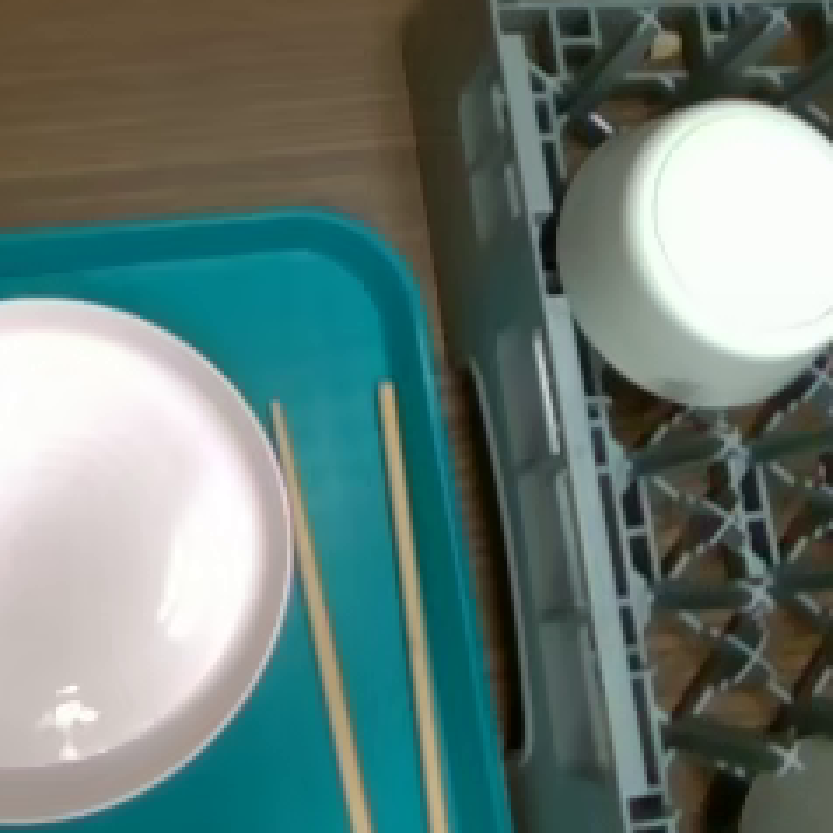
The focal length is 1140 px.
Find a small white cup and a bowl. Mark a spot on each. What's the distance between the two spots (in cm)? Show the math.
Small white cup: pixel (719, 229), depth ≈ 40.0 cm
Bowl: pixel (26, 572), depth ≈ 42.5 cm
Offset in the image plane ≈ 28.1 cm
Depth offset = 42.5 - 40.0 = 2.5 cm
Total distance = √(offset in the image plane² + depth offset²) = √(28.1² + 2.5²) = 28.2 cm
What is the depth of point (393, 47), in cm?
50.5
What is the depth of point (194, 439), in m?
0.444
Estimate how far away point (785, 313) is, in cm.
39.7
